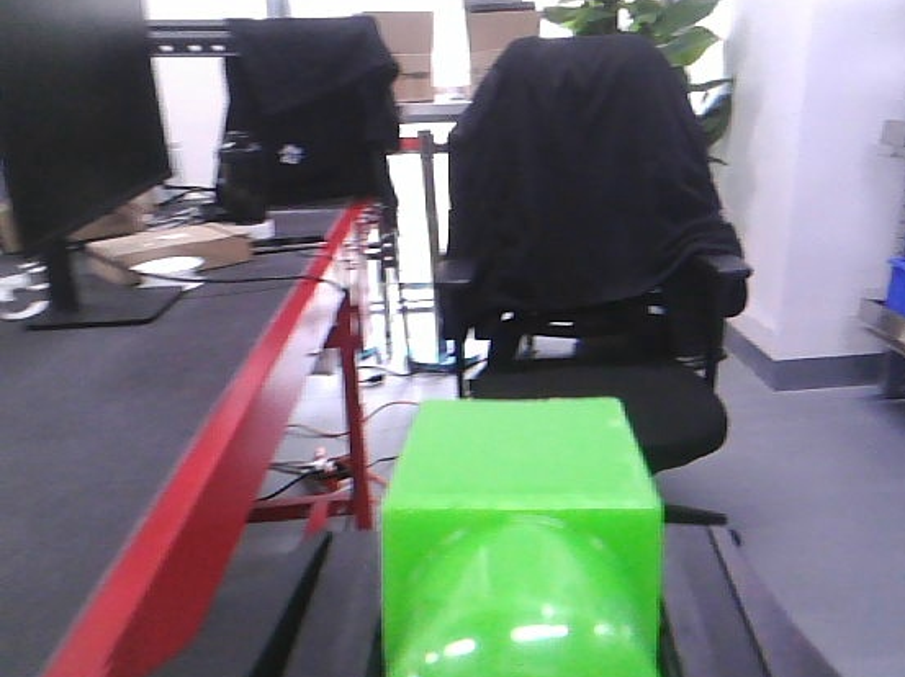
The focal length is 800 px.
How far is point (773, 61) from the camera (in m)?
2.470
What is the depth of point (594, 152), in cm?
172.7
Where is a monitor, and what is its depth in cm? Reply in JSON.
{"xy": [74, 125], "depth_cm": 104.9}
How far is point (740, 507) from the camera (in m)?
2.012
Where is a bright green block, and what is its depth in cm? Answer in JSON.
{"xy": [519, 468], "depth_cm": 9.6}
